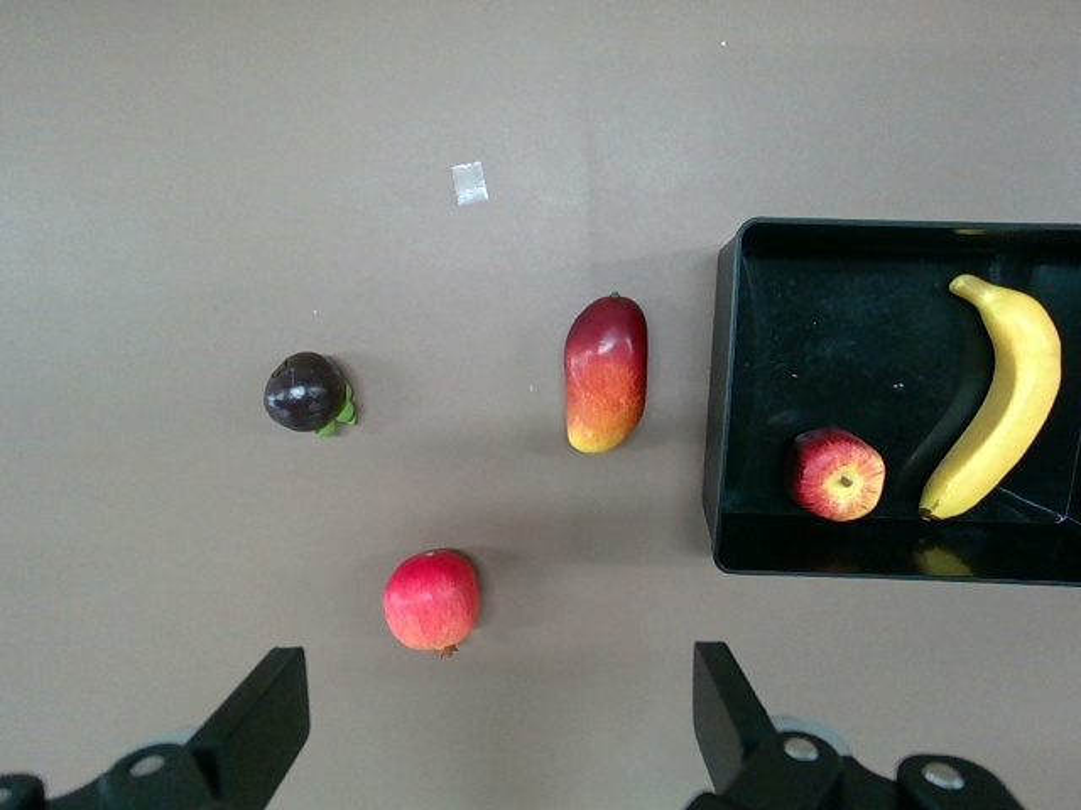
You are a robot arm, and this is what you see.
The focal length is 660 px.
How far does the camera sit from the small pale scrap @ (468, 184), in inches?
20.0 inches.

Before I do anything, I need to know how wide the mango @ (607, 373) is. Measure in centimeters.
6.1 centimeters.

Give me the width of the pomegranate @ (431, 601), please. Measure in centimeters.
7.8 centimeters.

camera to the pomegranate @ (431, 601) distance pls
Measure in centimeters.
51.2 centimeters.

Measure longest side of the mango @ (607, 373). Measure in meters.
0.115 meters.

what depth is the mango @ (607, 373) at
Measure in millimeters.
476 millimeters.

